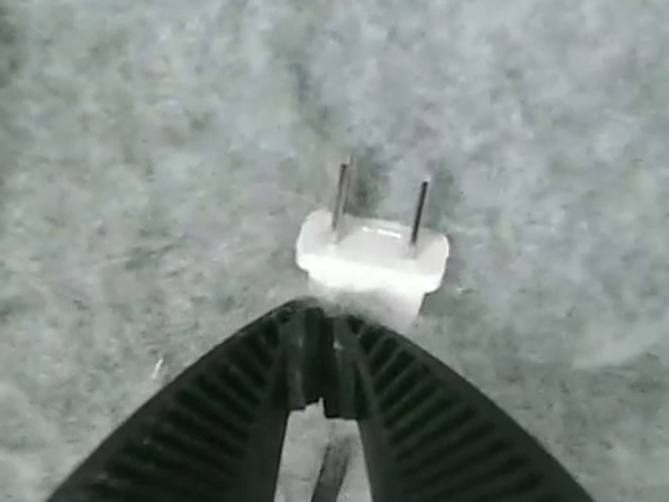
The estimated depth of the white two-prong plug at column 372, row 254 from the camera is 0.12m.
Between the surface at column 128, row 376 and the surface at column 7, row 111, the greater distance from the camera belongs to the surface at column 128, row 376.
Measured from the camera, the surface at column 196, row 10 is 0.11m away.
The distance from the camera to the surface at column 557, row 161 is 0.11m.
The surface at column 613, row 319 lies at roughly 0.13m from the camera.
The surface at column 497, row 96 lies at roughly 0.11m from the camera.
